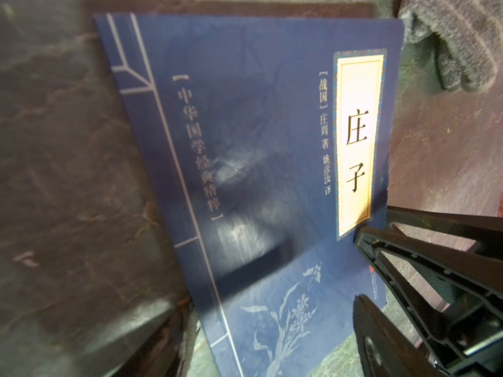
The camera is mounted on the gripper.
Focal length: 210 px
Compute the distance from the fingertips to the blue book seen at <257, 102>. Report lengths in cm. Tell me briefly.
Answer:
8.2 centimetres in a straight line.
my fingertips and the grey fluffy cloth seen at <467, 22>, less than 9 centimetres apart? Return a boolean.
Answer:
false
